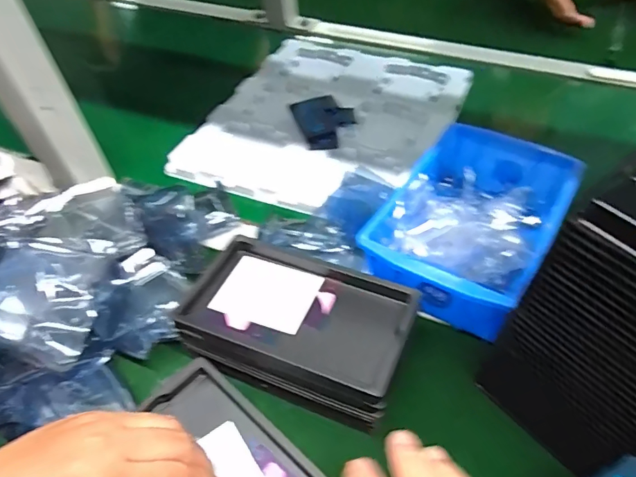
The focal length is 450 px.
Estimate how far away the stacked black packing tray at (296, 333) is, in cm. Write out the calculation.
Edges: (189, 290), (398, 363)
Physical span ≈ 16.6 cm
Span in the image = √((398 - 189)² + (363 - 290)²) = 221 px
Distance from the camera = focal length · physical span / span in the image = 450 · 16.6 / 221 = 33.8 cm
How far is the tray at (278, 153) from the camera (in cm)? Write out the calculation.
Edges: (165, 172), (470, 72)
Physical span ≈ 39.9 cm
Span in the image = √((470 - 165)² + (172 - 72)²) = 321 px
Distance from the camera = focal length · physical span / span in the image = 450 · 39.9 / 321 = 55.9 cm
